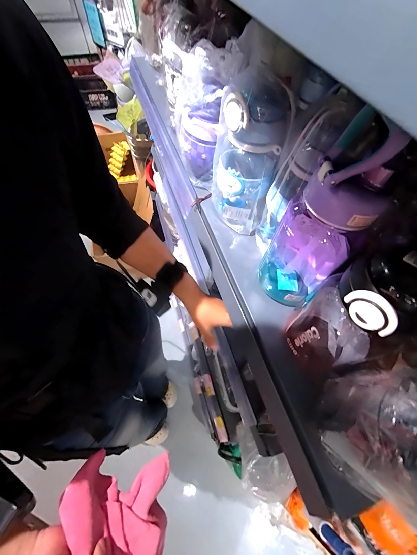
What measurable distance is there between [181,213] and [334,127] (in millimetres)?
614

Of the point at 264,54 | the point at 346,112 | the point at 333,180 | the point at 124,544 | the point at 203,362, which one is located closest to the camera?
the point at 333,180

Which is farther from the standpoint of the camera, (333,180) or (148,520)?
(148,520)

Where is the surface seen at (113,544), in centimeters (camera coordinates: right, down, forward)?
(-11.2, 31.6, 27.3)

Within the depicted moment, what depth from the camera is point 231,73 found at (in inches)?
12.14

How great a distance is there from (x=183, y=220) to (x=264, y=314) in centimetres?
55.1

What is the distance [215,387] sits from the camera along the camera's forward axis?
29.74 inches

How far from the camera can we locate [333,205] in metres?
0.205

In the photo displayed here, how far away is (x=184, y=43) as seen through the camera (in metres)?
0.396

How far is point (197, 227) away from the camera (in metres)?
0.440

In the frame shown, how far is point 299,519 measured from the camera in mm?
702

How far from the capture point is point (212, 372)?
77.0 cm

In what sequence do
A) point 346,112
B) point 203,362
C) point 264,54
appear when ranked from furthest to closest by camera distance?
1. point 203,362
2. point 264,54
3. point 346,112

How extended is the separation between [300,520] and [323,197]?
963 millimetres

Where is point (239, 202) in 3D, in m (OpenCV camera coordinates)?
(0.051, -0.124, 0.380)

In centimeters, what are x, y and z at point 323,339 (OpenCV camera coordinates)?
(15.2, 8.2, 30.6)

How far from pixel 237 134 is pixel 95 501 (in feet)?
1.638

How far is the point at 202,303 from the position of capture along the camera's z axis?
0.395 meters

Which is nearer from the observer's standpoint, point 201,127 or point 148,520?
point 148,520

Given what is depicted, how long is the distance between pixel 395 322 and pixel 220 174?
0.298m

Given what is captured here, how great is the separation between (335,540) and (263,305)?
2.166 ft

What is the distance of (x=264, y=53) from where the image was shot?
32.3cm

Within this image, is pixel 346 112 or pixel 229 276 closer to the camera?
pixel 346 112
